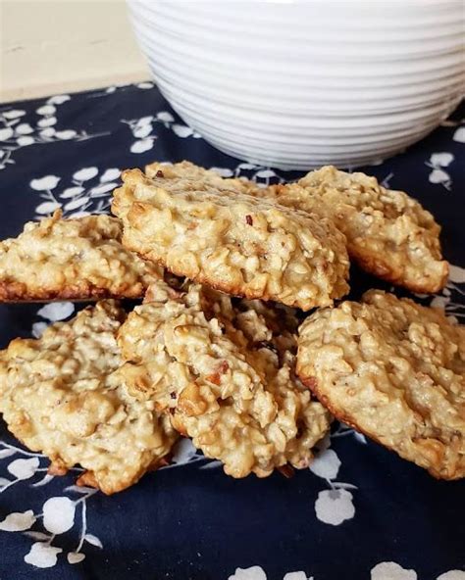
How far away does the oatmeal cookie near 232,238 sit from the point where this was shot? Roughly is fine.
Approx. 34cm.

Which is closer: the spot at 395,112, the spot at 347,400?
The spot at 347,400.

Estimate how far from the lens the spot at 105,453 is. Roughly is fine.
Approx. 34cm.

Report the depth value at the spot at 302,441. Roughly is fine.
Approx. 35cm.

